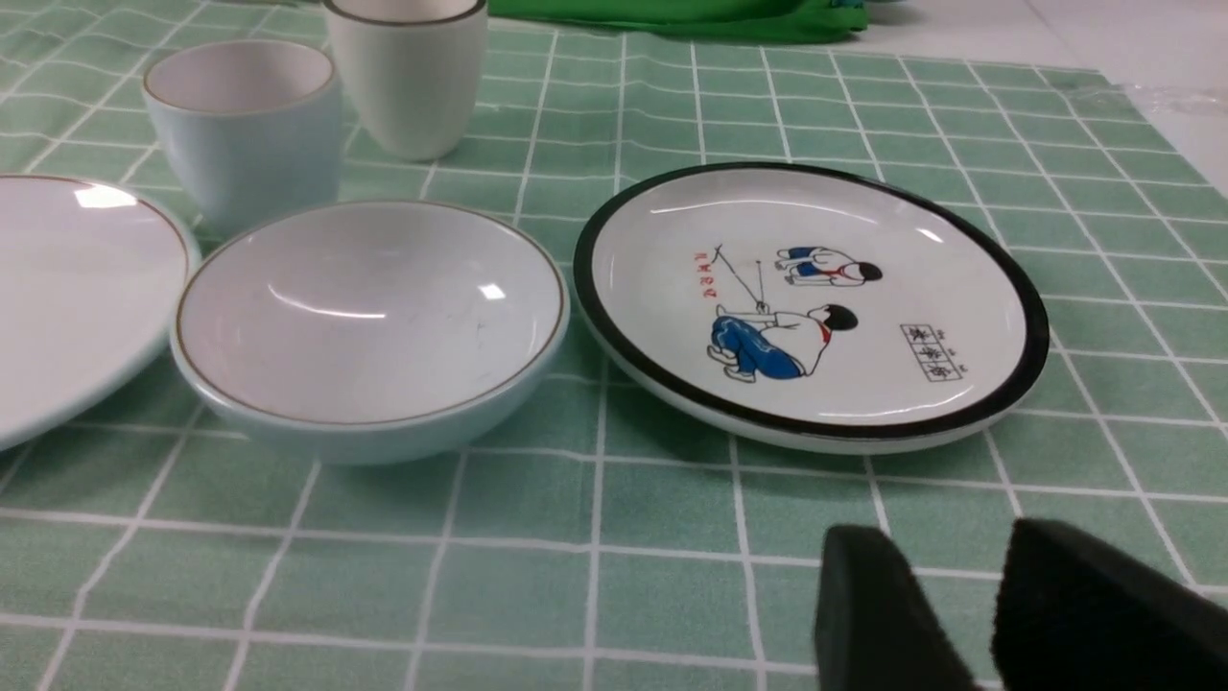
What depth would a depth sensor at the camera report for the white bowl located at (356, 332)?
34.1cm.
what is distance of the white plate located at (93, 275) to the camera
35.8cm.
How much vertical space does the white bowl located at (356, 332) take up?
4.7cm.
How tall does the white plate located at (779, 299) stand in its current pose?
2.2cm.
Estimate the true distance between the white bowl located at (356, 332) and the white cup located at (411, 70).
14.7cm.
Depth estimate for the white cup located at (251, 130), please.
33.7cm.
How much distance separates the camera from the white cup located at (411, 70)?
41.5cm.
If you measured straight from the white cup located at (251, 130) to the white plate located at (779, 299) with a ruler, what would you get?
22.5cm.
